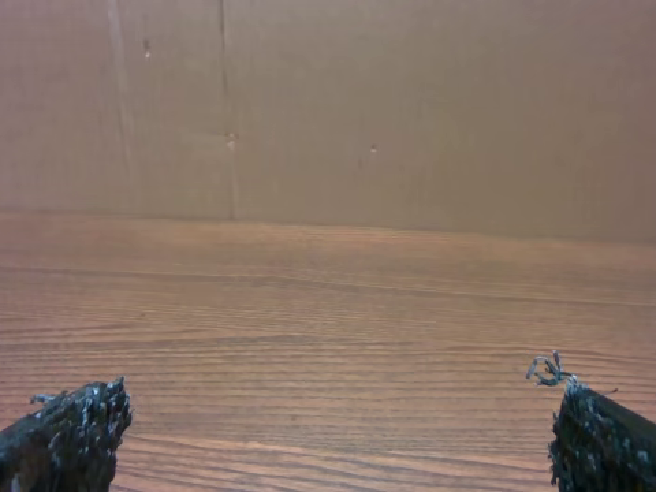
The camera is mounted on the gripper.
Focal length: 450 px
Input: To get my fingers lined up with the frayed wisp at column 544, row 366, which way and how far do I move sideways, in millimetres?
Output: right 170 mm
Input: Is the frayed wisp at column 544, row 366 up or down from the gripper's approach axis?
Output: down
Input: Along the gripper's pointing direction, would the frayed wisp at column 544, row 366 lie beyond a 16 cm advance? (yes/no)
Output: yes
